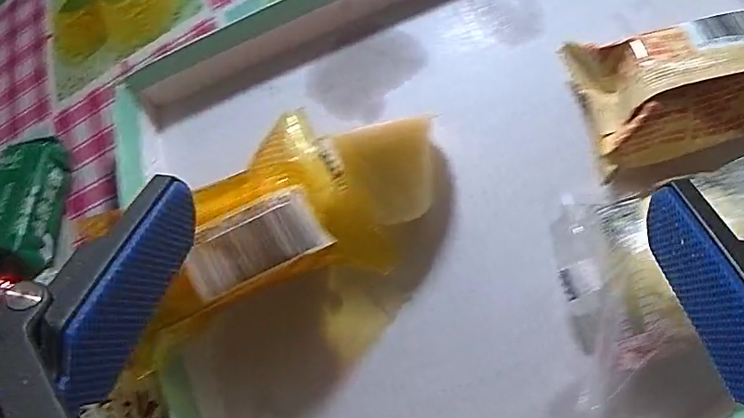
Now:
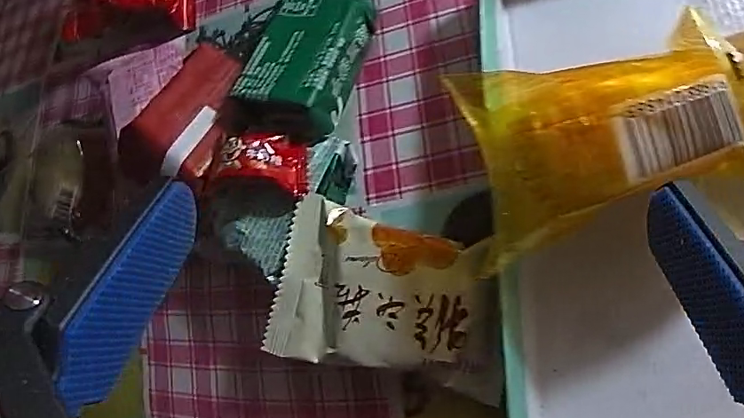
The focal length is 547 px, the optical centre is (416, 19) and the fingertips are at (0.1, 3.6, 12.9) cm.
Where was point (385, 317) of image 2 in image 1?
[104, 411]
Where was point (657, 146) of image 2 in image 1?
[221, 267]
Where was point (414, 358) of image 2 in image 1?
out of view
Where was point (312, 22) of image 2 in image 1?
[19, 173]
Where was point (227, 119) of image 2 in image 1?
out of view
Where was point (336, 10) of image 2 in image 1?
[32, 159]
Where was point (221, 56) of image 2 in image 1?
out of view
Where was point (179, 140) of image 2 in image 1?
out of view
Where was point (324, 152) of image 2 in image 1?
[42, 282]
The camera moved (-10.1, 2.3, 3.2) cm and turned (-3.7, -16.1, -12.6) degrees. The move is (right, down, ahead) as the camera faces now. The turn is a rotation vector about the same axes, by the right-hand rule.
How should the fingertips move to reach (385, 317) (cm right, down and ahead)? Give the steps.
Match in image 1: (104, 411)
Lens distortion: too large to triangulate
Depth by eye ≈ 16.7 cm
Right of the camera ≈ -1.1 cm
Down from the camera ≈ 10.2 cm
Offset = (right, down, depth) - fingertips = (-1.1, 10.2, 16.7) - (0.1, 3.6, 12.9) = (-1.2, 6.6, 3.8) cm
Between the fingers? no
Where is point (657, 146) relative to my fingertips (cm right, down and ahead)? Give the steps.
Match in image 1: (221, 267)
Lens distortion: too large to triangulate
Depth by eye ≈ 14.3 cm
Right of the camera ≈ 6.9 cm
Down from the camera ≈ 3.7 cm
Offset = (right, down, depth) - fingertips = (6.9, 3.7, 14.3) - (0.1, 3.6, 12.9) = (6.8, 0.1, 1.4) cm
Between the fingers? no
